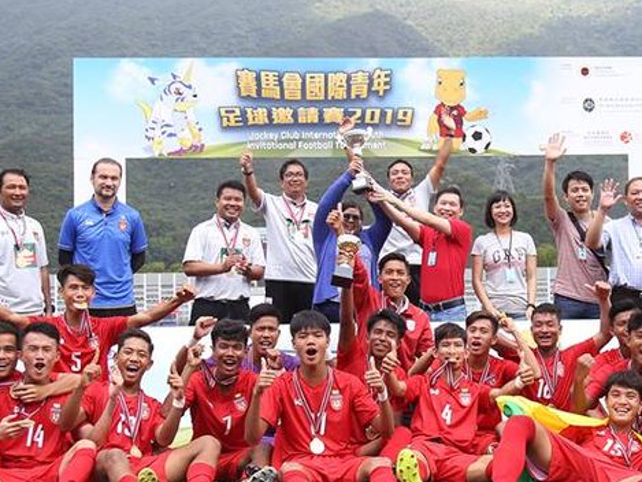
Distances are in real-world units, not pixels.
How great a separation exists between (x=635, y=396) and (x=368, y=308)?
1731mm

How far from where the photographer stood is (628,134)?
52.0ft

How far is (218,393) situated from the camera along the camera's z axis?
6.11 metres

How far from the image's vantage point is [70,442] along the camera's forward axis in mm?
5798

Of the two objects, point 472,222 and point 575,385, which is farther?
point 472,222

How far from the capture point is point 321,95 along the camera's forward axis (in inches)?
640

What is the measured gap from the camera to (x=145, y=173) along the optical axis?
38.3 m

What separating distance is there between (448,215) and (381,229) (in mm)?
458

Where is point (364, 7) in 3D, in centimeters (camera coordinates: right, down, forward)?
(285, -1515, 7811)

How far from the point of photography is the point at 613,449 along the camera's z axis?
5.58m

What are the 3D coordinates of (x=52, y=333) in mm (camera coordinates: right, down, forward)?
(-1272, 439, 5811)

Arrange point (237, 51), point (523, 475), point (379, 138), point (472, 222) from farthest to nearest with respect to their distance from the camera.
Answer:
1. point (237, 51)
2. point (472, 222)
3. point (379, 138)
4. point (523, 475)

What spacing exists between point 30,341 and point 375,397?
5.44 ft

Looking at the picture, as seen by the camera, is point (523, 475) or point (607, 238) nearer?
point (523, 475)

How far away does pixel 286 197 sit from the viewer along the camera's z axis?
313 inches

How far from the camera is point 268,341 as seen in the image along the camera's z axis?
249 inches

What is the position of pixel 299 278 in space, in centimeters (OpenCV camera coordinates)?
(-14, 25, 803)

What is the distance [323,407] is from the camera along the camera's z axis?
5.93 meters

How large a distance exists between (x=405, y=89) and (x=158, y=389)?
887 centimetres

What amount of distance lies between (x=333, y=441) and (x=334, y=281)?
91cm

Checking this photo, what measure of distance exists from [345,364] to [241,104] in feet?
31.2

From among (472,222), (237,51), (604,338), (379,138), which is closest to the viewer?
(604,338)

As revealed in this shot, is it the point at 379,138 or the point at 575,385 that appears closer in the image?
the point at 575,385
